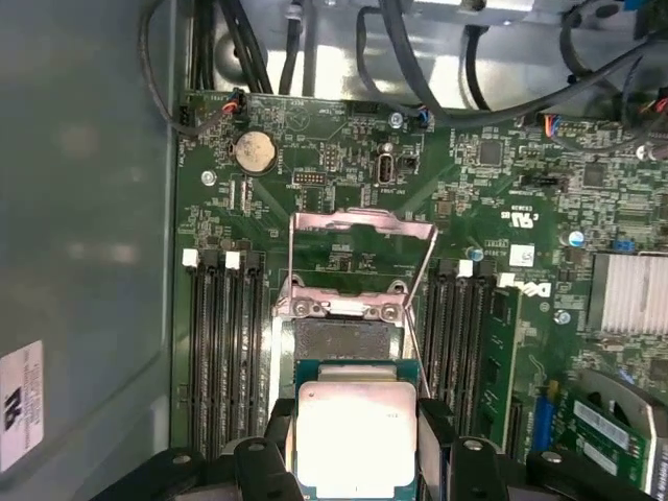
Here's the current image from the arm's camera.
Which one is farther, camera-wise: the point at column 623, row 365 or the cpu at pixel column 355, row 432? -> The point at column 623, row 365.
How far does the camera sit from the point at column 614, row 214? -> 225 mm.
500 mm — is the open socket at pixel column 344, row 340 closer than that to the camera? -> Yep.
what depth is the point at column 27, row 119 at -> 103 mm.
